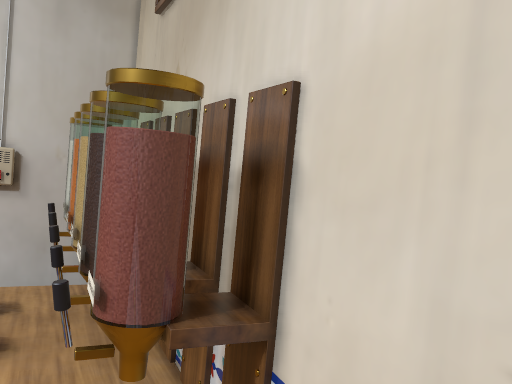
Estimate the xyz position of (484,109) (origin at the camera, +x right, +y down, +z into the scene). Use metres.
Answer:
(0.199, -0.072, 0.382)

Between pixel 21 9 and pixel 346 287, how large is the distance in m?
1.813

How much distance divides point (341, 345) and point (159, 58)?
127.9 cm

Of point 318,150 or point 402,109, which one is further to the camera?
point 318,150

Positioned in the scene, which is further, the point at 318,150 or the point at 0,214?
the point at 0,214

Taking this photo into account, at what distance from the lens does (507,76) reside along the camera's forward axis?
365 millimetres

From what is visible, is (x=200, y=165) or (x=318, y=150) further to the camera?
(x=200, y=165)

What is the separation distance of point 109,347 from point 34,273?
55.55 inches

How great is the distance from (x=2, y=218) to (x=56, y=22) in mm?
835

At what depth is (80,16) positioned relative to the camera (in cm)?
184.4

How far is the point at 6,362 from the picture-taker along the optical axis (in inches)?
41.72

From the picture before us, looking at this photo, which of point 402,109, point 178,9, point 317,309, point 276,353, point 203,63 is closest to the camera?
point 402,109

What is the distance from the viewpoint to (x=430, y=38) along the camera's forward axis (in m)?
0.441

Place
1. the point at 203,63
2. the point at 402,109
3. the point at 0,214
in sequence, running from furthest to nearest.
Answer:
1. the point at 0,214
2. the point at 203,63
3. the point at 402,109

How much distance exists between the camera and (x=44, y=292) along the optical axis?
1.605 m

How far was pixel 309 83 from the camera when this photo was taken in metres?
0.641

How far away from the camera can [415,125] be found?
45.2 cm

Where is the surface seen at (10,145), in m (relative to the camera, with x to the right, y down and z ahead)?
(-0.995, -0.188, 1.774)

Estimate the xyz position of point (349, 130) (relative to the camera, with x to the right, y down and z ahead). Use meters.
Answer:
(0.117, -0.077, 0.550)

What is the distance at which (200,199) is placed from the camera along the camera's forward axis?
1002mm

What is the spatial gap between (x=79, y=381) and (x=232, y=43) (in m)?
0.832

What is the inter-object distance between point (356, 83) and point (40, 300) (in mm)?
1403

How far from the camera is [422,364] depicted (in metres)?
0.425
